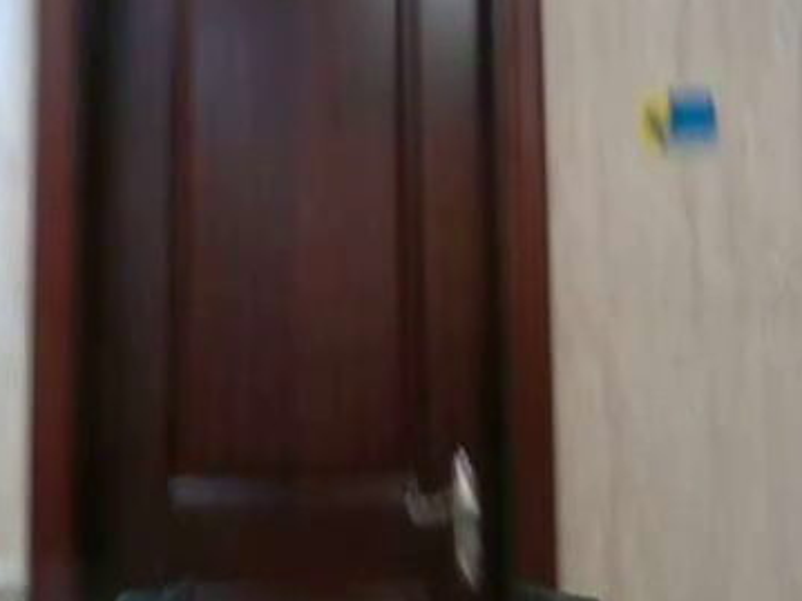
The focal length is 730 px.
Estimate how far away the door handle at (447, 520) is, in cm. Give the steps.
Real size ≈ 10.2 cm
Edge pixels: (415, 523), (480, 518)
Apparent size = √((480 − 415)² + (523 − 518)²) = 65 px
Depth = focal length × real size ÷ apparent size = 730 × 10.2 ÷ 65 = 114.6 cm
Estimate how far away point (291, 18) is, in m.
1.233
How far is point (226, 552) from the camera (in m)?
1.176
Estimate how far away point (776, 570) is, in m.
1.060
